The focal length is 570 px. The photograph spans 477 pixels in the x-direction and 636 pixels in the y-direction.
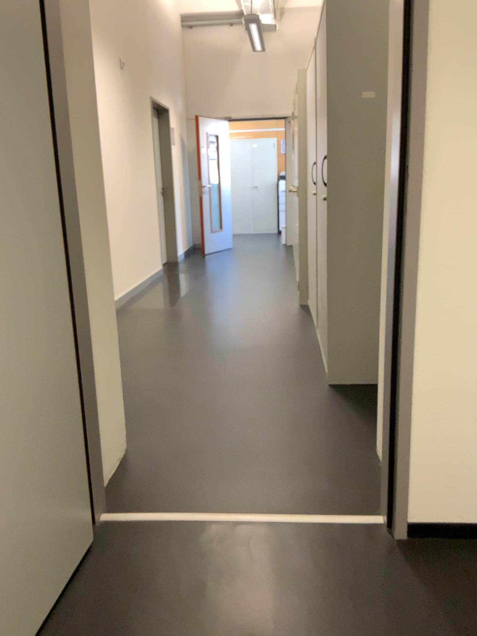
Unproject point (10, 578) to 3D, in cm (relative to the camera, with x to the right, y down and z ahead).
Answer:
(-49, 56, 124)

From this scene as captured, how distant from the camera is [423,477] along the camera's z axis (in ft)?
5.43

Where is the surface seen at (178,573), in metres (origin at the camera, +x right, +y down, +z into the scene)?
(-0.16, 0.70, 1.56)

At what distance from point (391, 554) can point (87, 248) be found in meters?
1.31

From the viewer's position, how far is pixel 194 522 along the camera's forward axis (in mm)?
1796

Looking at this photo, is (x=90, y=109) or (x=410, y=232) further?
(x=90, y=109)

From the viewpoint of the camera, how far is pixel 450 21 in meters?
1.37

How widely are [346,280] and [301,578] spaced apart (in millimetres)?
1634

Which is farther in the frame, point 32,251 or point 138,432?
point 138,432

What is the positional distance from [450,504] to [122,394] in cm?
176

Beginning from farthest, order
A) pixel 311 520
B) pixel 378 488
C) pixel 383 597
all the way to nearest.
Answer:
pixel 378 488, pixel 311 520, pixel 383 597

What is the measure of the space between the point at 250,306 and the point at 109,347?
109 inches

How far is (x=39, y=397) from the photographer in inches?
53.8

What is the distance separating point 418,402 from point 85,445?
0.97 meters

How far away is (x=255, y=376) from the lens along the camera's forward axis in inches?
124

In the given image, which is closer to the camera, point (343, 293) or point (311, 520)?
point (311, 520)

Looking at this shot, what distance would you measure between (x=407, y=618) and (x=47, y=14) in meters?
1.77

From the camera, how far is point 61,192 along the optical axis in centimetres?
159

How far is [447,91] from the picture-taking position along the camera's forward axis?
55.3 inches

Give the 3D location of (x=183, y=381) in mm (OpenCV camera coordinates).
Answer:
(-298, 346, 3120)

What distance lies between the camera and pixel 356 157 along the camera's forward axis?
2.70m

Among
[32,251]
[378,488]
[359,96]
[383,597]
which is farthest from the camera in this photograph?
[359,96]

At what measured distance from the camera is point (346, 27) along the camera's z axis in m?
2.59
